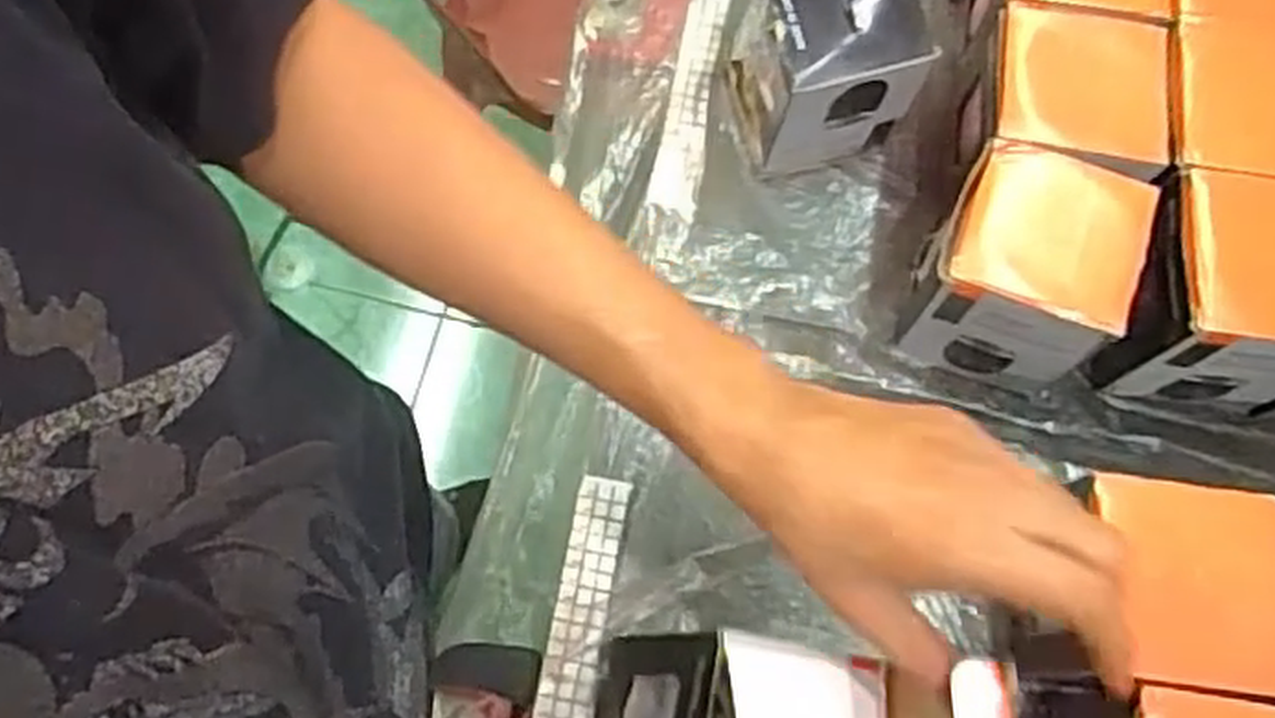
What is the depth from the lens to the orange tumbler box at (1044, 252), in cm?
58.6
